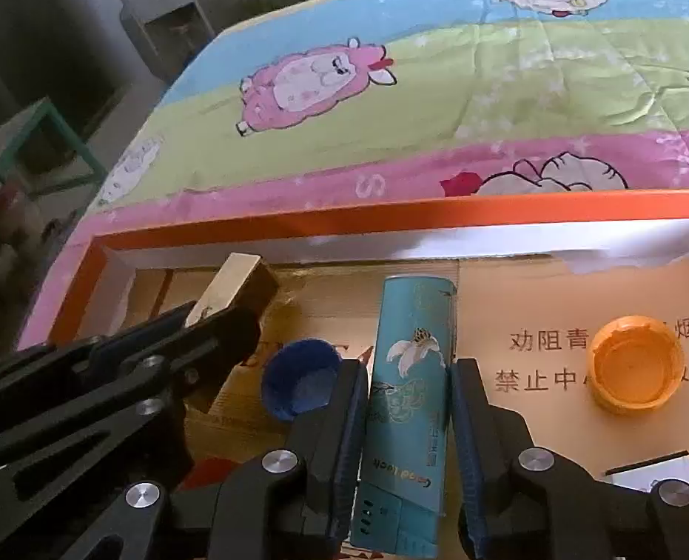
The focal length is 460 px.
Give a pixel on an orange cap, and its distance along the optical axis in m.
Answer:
[636, 363], 0.115 m

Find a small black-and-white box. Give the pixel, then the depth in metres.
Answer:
[650, 470], 0.091 metres

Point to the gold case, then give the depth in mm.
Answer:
(232,285), 165 mm

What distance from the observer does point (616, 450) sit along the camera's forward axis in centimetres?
10.8

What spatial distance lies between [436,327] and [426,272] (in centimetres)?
4.6

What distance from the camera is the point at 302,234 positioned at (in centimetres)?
17.8

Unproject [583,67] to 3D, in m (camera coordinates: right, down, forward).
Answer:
(0.131, -0.119, 0.211)

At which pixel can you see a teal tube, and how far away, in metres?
(410, 400), 0.114 metres

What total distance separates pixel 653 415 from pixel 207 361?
0.443 ft

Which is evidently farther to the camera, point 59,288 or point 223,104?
point 223,104

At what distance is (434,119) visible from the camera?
225 mm

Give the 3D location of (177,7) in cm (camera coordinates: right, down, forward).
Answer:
(-69.7, -103.6, 147.6)

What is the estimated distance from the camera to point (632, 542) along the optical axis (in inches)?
2.28

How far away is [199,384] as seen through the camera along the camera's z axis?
0.131 m

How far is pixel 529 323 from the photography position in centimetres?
14.4

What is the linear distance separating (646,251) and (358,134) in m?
0.160

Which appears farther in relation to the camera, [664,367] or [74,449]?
[664,367]

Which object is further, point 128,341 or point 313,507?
point 128,341

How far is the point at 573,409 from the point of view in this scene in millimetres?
122

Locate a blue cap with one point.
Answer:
(303,378)

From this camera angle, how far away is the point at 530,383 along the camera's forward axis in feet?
0.435

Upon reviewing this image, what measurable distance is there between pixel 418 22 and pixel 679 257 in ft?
0.840
